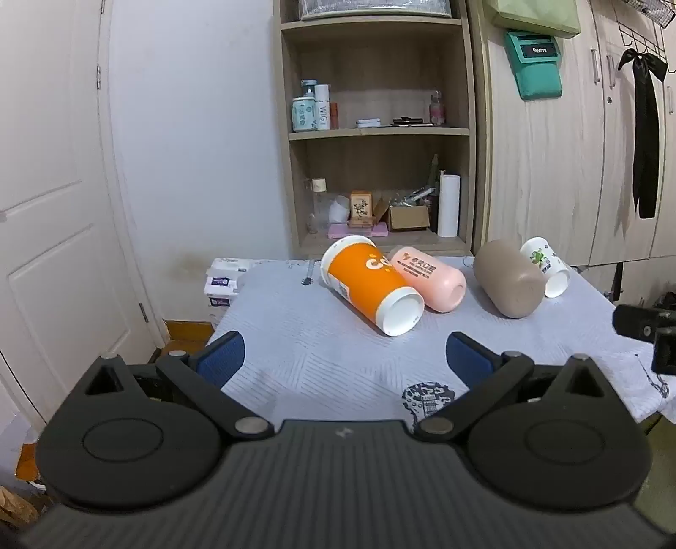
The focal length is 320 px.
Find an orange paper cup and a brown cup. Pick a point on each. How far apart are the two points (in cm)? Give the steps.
Orange paper cup: at (355, 267), depth ≈ 39.2 cm
Brown cup: at (512, 283), depth ≈ 34.6 cm
Difference in the image plane ≈ 19.3 cm
Depth difference = 39.2 − 34.6 = 4.6 cm
Distance = √(difference in the image plane² + depth difference²) = √(19.3² + 4.6²) = 19.8 cm
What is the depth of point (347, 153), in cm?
101.7
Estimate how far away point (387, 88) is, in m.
0.922
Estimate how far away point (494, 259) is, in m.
0.394
